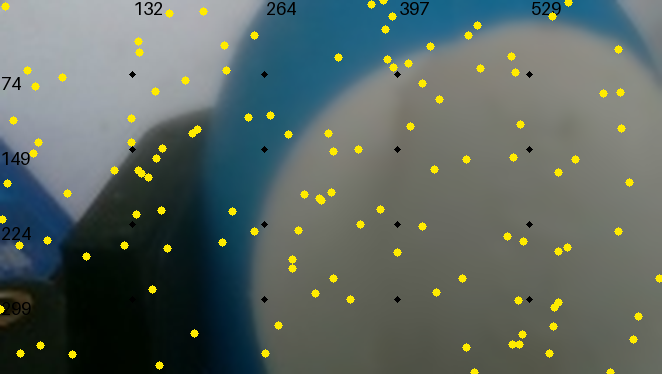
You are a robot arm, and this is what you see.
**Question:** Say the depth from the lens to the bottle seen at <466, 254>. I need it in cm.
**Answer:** 6.0 cm

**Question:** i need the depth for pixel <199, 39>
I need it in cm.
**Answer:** 45.1 cm

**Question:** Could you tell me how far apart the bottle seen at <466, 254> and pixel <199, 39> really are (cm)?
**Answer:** 41.2 cm

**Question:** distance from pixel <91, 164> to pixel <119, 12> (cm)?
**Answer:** 9.4 cm

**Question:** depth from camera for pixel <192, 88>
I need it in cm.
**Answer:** 45.3 cm

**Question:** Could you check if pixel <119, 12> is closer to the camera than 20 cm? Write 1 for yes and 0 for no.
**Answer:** 0

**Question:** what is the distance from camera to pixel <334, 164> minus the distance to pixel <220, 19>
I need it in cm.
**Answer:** -38.6 cm

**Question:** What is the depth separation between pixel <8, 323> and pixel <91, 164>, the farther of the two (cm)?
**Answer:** 39.0 cm

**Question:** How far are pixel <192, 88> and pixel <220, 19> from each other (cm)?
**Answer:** 4.5 cm

